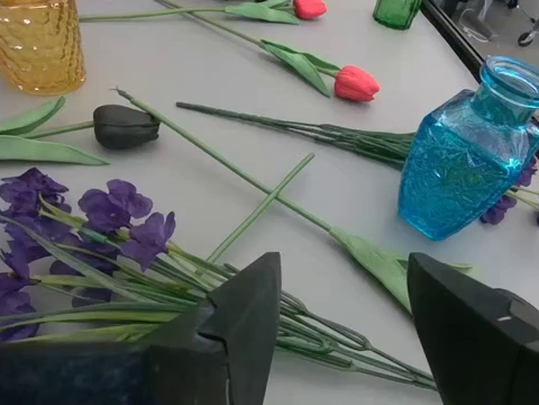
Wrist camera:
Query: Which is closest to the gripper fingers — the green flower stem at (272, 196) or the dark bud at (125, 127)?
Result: the green flower stem
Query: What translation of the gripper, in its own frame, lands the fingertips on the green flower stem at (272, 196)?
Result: 1.6 inches left; 1.2 inches down; 5.9 inches forward
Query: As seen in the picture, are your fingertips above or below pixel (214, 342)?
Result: above
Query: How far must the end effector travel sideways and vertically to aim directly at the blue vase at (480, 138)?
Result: 3.5 inches right; 0.7 inches up
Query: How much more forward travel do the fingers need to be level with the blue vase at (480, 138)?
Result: ~4.6 inches
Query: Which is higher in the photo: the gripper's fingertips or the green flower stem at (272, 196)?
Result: the green flower stem at (272, 196)
